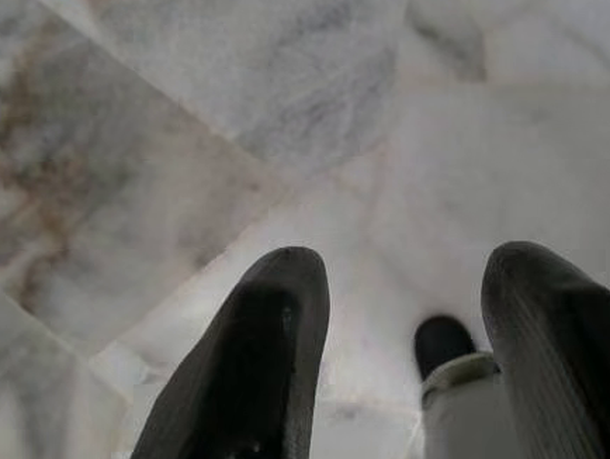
pixel (37, 414) distance from viewpoint (meters) ... 0.724
true distance pixel (115, 432) to pixel (316, 162) (meters) ... 0.404
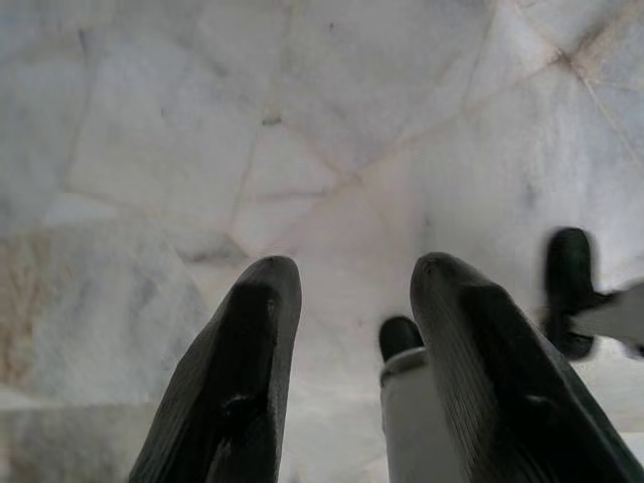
pixel (20, 151) distance from viewpoint (meters) ... 0.816
true distance pixel (41, 219) to pixel (238, 228) (meters) ... 0.411
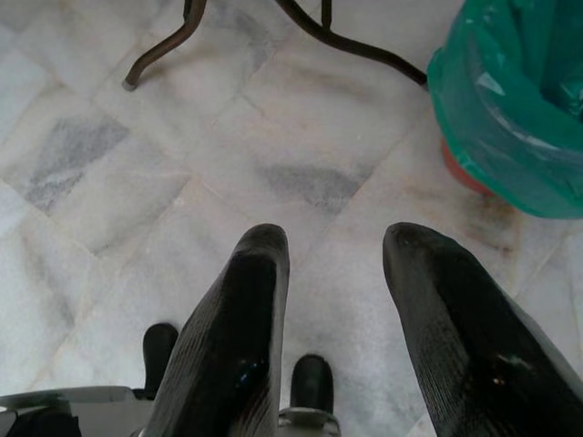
pixel (546, 35) distance from viewpoint (meters) ... 0.461
true distance pixel (393, 357) to pixel (82, 28) (meters) ... 0.995
